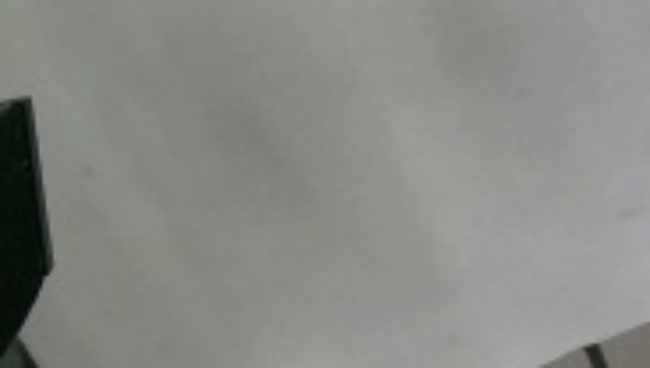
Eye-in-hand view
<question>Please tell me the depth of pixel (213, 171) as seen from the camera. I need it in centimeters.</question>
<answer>The camera is 14.9 cm from pixel (213, 171).</answer>
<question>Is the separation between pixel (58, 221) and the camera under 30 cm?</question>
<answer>Yes.</answer>
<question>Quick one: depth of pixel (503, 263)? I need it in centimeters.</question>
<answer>I'd estimate 15.9 cm.</answer>
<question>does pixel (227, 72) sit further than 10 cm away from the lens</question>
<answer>Yes.</answer>
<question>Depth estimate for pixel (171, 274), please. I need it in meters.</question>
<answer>Somewhere near 0.157 m.</answer>
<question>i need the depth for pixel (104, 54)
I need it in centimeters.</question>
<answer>The depth is 14.0 cm.</answer>
